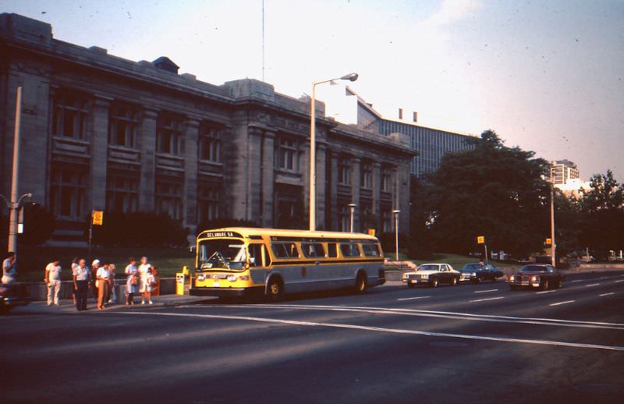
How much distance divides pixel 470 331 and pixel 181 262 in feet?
79.7

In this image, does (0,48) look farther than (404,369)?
Yes

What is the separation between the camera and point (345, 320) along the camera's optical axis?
17.0 metres

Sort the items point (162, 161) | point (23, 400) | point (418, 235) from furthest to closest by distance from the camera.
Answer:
point (418, 235), point (162, 161), point (23, 400)

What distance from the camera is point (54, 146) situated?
40562 millimetres

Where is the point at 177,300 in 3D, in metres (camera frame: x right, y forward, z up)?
(-5.36, 25.17, -3.93)

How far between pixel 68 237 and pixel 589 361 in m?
36.8

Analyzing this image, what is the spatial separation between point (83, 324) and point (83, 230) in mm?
28286

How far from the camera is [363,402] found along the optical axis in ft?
25.1

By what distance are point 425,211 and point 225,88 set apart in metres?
32.9

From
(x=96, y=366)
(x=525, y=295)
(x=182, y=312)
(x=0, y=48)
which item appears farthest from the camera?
(x=0, y=48)

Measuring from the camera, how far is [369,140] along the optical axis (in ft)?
234

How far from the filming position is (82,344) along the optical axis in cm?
1216

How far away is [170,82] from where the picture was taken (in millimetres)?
47531

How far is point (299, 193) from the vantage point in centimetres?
5938

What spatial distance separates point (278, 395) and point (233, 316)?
10646mm

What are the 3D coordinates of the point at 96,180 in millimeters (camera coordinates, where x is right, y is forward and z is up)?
(-14558, 42625, 1448)

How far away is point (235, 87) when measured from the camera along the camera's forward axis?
53.9 m

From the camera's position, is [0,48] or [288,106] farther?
[288,106]

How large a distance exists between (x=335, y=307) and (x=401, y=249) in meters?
49.1

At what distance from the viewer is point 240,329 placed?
1478 cm

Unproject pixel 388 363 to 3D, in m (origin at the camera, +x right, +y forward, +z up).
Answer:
(1.27, 10.47, -2.67)
